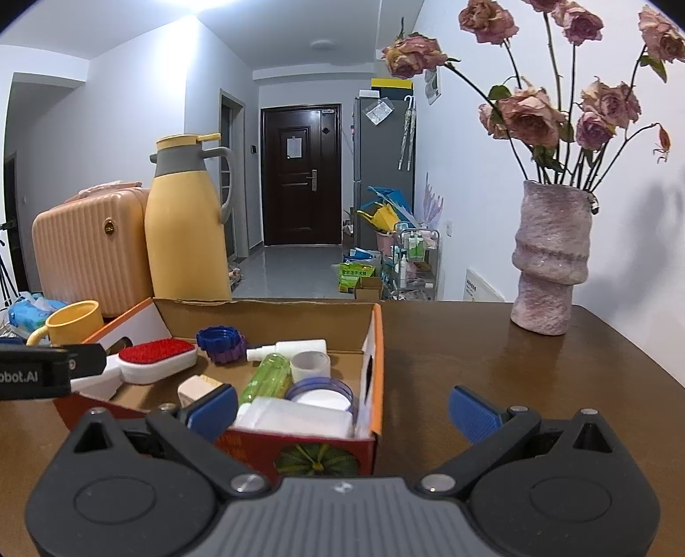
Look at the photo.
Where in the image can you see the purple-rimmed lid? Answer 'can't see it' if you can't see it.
(x=320, y=396)
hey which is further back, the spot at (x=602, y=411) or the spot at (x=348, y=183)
the spot at (x=348, y=183)
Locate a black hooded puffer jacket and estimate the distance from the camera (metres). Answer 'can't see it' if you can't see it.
can't see it
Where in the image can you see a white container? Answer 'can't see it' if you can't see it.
(x=296, y=417)
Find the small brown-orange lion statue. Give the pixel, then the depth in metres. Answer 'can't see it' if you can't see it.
can't see it
